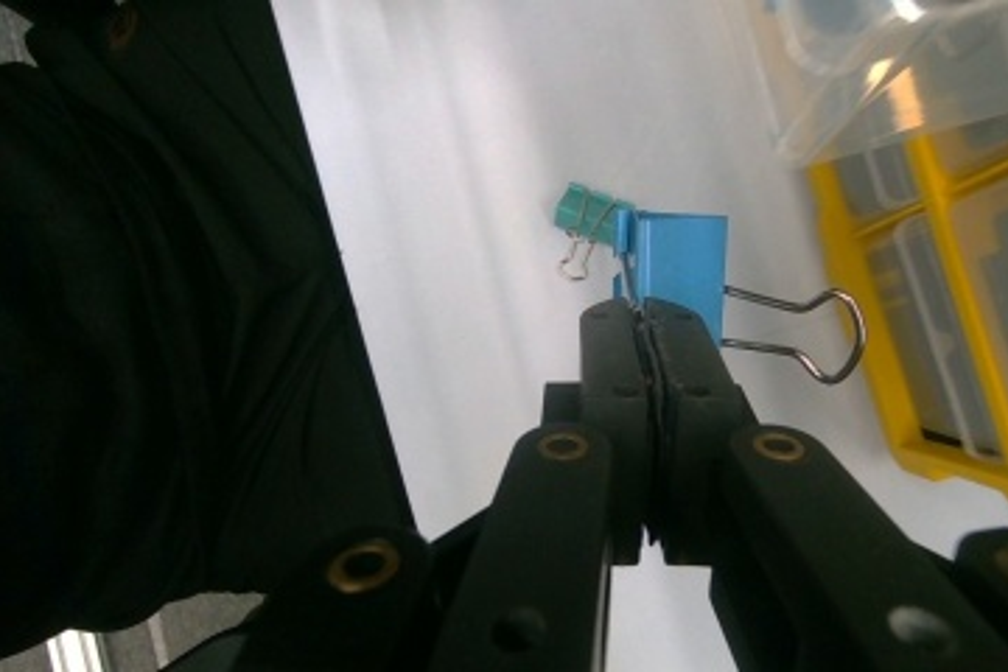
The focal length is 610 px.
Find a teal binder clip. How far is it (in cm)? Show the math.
Position in the image: (586, 211)
Edges: (569, 279), (598, 194)
Span in pixels = sqrt((598 - 569)^2 + (279 - 194)^2) = 90 px
True span: about 5.4 cm
Distance = focal length * true span / span in pixels = 610 * 5.4 / 90 = 36.6 cm
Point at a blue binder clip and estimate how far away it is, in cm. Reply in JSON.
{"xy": [673, 245], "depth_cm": 13.2}
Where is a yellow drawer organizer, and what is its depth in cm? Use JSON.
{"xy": [1001, 222], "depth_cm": 22.7}
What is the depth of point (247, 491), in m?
0.429
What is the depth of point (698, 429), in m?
0.082
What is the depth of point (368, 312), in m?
0.375
